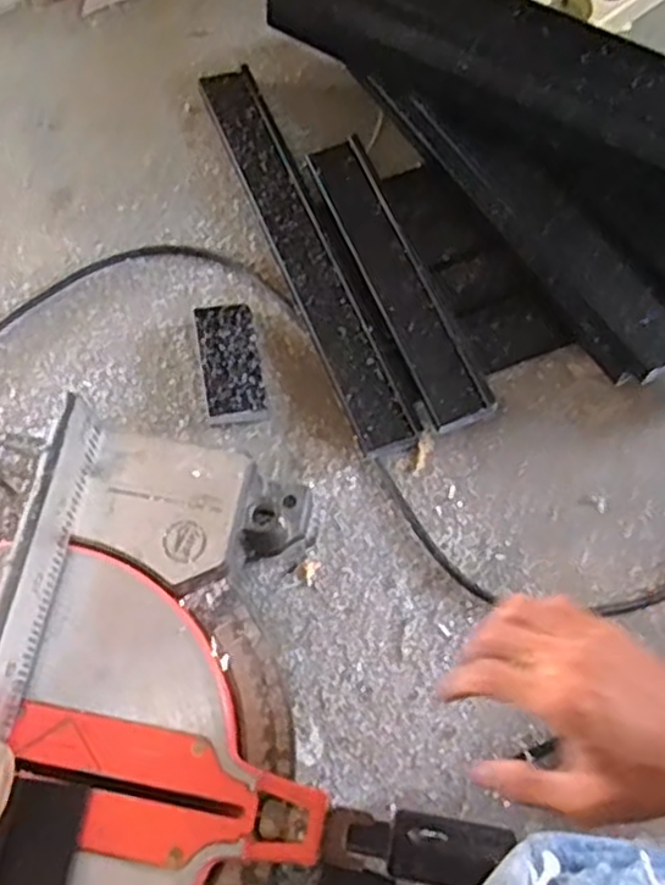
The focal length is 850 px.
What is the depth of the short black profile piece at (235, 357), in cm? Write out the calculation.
Opposite edges: (220, 305), (238, 422)
Real size ≈ 9.3 cm
Size in the image = √((238 - 220)² + (422 - 305)²) = 118 px
Depth = focal length · real size / size in the image = 850 · 9.3 / 118 = 67.0 cm
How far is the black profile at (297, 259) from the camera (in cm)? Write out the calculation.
Opposite edges: (228, 71), (401, 444)
Real size ≈ 33.8 cm
Size in the image = √((401 - 228)² + (444 - 71)²) = 411 px
Depth = focal length · real size / size in the image = 850 · 33.8 / 411 = 69.9 cm
